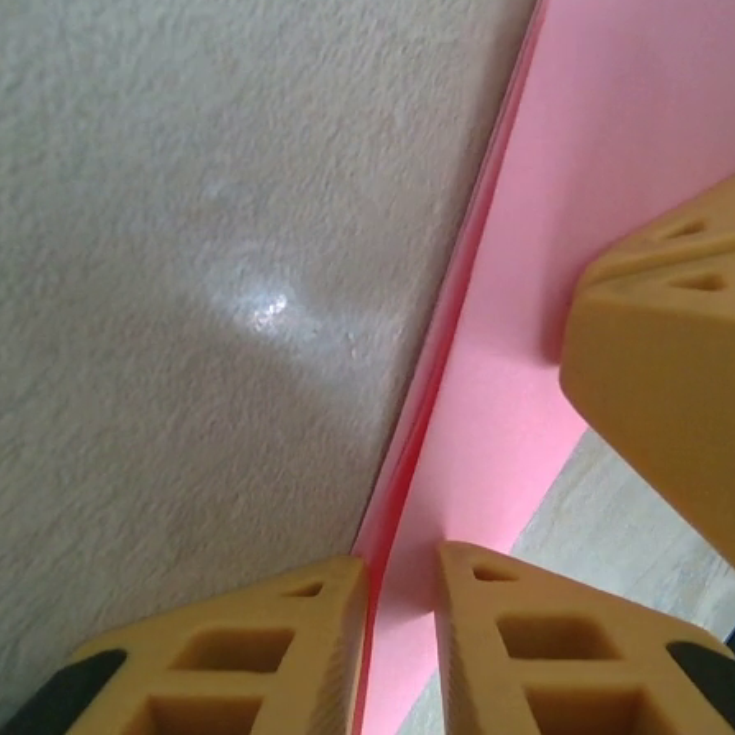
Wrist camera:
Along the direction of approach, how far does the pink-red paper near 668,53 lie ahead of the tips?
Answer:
That'd be 0.022 m.
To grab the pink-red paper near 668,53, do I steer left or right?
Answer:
Right!
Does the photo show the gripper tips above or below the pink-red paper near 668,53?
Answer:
The gripper tips appear below the pink-red paper near 668,53 in the photo.
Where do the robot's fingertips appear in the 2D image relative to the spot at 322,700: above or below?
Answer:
The robot's fingertips appear above the spot at 322,700 in the 2D image.
